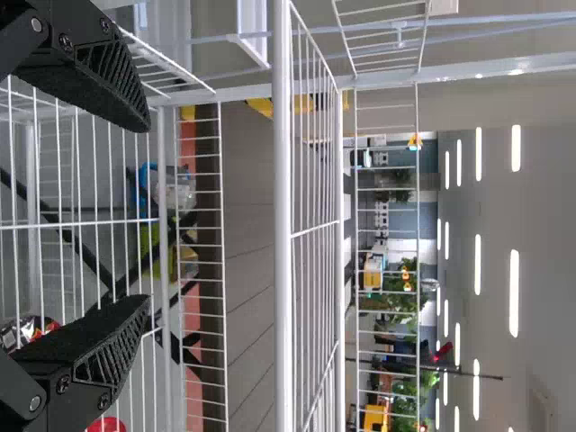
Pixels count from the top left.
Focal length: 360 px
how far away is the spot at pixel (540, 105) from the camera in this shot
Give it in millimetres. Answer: It's about 1546 millimetres away.
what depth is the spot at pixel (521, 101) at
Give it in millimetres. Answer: 1474 millimetres, roughly.
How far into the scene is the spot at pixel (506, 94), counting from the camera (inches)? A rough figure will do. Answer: Somewhere near 55 inches.
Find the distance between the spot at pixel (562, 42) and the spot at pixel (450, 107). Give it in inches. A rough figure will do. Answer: roughly 17 inches
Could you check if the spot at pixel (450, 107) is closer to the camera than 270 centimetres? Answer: Yep
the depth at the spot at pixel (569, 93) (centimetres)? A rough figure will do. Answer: 138 centimetres or so.
